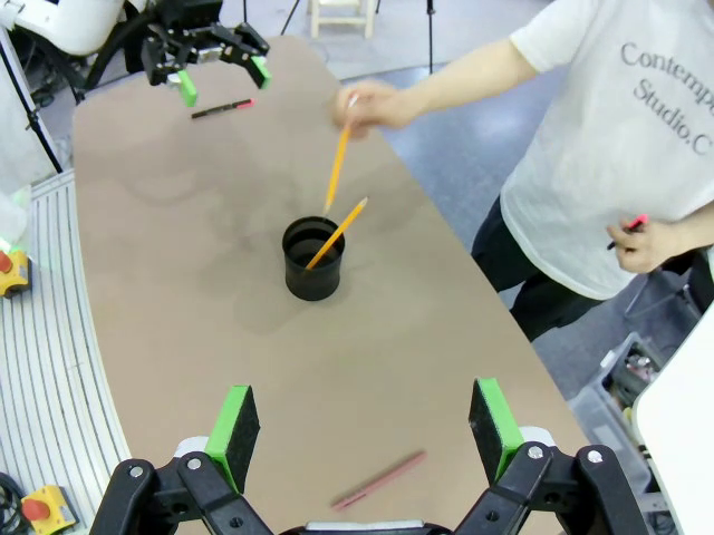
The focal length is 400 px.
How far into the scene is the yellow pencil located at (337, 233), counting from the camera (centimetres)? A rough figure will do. 51
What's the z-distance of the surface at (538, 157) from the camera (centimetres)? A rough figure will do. 66
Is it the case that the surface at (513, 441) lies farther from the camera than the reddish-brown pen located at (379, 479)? nope
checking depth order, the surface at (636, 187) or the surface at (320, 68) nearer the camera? surface at (636, 187)
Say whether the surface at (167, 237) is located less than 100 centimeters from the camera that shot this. yep
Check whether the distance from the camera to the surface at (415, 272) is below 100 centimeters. yep
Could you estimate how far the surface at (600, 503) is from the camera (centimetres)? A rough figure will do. 7
